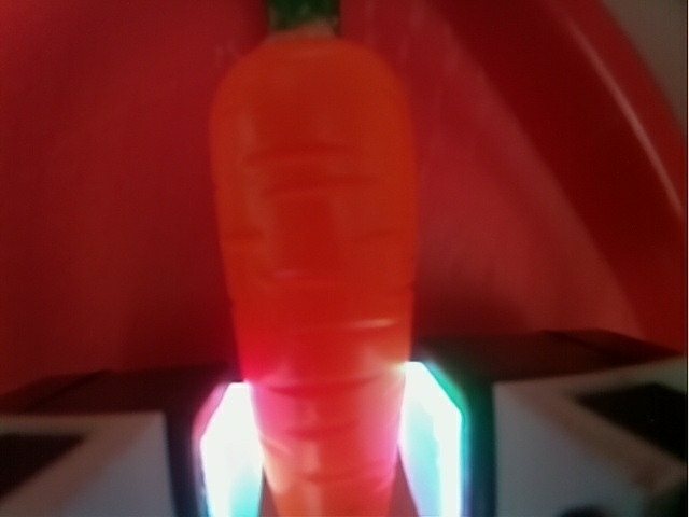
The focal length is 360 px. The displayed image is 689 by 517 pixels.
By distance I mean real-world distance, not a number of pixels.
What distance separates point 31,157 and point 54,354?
0.143ft

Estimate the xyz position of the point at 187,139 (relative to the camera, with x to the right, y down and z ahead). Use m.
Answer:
(-0.029, -0.026, 0.073)

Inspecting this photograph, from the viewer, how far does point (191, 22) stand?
0.232ft

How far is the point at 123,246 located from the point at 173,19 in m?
0.05

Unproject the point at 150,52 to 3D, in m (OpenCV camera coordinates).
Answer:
(-0.037, -0.045, 0.071)

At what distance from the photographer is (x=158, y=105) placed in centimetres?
7.2

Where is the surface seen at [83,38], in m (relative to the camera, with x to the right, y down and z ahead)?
(-0.053, -0.049, 0.070)

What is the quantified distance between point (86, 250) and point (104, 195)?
1.2cm

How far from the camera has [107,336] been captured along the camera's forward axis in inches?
2.97

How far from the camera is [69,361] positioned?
0.07 m

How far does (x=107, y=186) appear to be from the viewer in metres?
0.07

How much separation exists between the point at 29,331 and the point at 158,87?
0.06m

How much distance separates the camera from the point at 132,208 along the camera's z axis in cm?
7.4

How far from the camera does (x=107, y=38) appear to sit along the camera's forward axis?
0.231ft

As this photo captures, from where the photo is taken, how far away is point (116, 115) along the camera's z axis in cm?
7.2

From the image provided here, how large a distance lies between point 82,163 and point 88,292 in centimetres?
2.8

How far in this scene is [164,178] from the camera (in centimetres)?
7.4

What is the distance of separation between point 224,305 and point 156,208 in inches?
0.98
